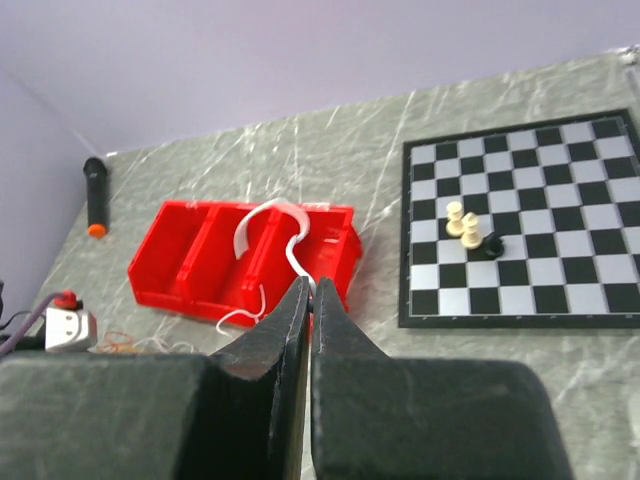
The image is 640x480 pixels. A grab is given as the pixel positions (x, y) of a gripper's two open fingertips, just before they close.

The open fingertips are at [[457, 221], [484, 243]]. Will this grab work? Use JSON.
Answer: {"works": false, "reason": "blocked"}

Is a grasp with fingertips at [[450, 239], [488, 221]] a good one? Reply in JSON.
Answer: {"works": true}

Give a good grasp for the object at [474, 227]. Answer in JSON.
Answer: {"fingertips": [[458, 233], [483, 231]]}

